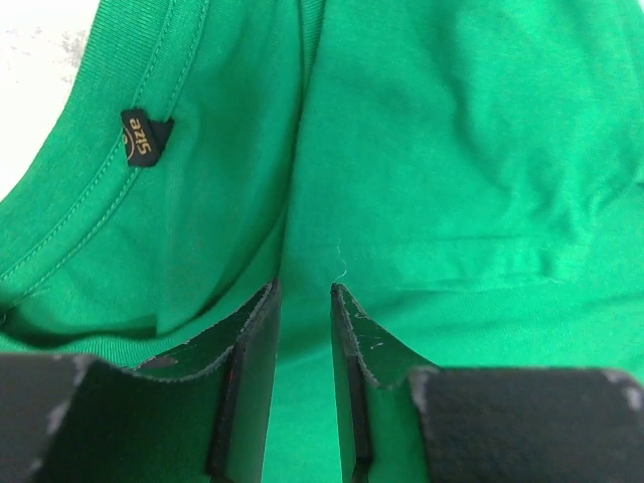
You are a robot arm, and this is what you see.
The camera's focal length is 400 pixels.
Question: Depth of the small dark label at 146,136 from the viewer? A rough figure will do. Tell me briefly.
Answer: The small dark label at 146,136 sits 12 centimetres from the camera.

